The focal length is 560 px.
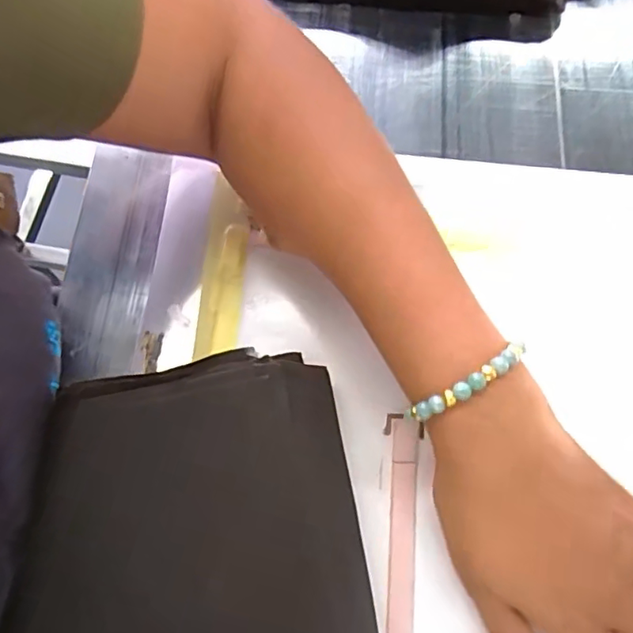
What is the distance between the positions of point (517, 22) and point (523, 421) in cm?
30.6

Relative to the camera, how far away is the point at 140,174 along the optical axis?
1.158ft

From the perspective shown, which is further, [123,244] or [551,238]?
[551,238]

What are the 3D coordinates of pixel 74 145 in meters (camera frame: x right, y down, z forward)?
(-0.277, -0.195, 0.639)

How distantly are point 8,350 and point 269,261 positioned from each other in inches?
6.01

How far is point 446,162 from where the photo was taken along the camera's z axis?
35.7cm

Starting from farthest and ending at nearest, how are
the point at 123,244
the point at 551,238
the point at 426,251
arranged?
the point at 551,238 → the point at 123,244 → the point at 426,251

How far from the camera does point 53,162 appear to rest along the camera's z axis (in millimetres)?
677

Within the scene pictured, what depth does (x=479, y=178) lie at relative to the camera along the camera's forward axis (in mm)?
363

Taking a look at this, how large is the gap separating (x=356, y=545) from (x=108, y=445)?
0.12 m

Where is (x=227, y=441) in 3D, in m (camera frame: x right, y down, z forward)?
(-0.041, 0.057, 0.255)

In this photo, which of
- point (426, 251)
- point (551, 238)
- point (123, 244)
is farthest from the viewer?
point (551, 238)

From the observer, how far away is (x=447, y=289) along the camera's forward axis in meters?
0.25

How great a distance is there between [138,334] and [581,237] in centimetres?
28.4

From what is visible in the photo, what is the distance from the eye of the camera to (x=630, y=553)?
0.24m

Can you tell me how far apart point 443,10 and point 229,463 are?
0.34 metres

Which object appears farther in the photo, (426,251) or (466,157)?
(466,157)

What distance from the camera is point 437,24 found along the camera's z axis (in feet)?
1.28

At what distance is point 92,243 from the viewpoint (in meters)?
0.34

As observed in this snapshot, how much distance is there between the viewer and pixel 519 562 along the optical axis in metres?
0.23

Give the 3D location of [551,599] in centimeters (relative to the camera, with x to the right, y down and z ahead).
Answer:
(9.8, 11.8, 23.2)

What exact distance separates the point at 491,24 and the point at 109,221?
297 mm
